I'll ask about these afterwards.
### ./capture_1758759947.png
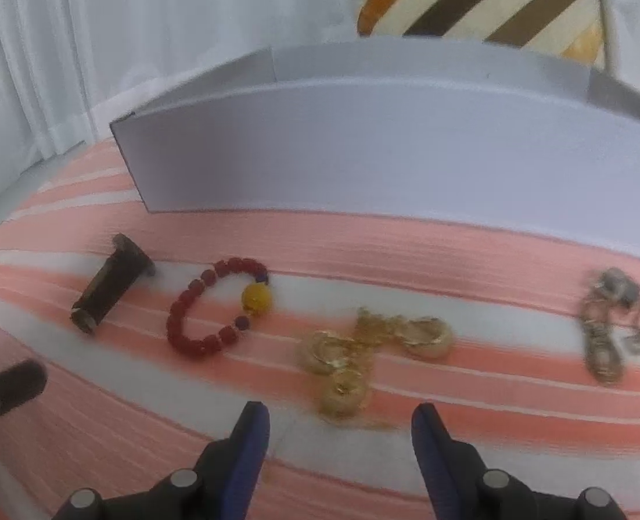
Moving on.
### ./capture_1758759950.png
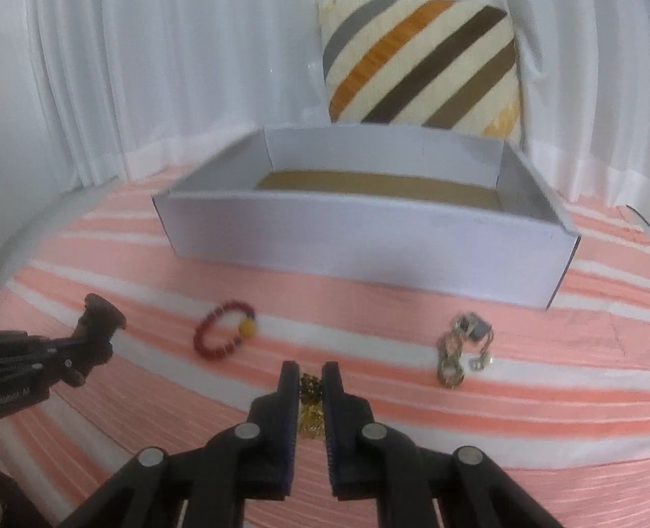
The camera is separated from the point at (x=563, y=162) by 46 cm.
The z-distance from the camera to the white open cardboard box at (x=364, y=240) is 30 cm.
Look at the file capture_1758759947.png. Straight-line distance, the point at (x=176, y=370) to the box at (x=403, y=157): 18 cm.
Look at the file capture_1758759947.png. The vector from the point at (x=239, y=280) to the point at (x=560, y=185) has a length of 21 cm.
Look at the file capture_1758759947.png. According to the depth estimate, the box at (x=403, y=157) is 21 cm from the camera.
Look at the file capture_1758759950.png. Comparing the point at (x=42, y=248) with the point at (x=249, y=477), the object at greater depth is the point at (x=42, y=248).
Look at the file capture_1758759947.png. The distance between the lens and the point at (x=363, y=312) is 18 cm.
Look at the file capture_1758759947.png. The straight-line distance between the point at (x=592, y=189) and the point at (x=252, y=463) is 23 cm.
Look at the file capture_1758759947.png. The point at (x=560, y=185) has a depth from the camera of 18 cm.
